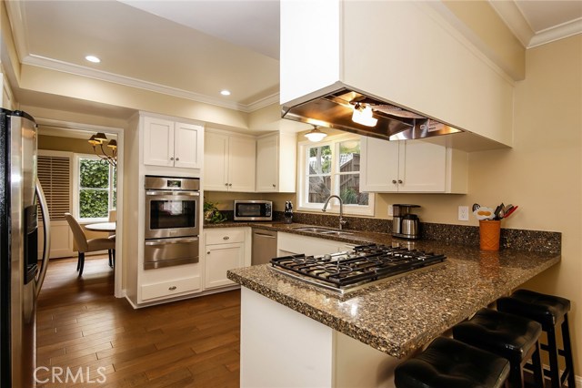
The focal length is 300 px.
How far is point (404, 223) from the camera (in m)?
2.703
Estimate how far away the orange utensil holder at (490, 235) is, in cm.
214.3
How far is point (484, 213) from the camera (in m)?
2.174
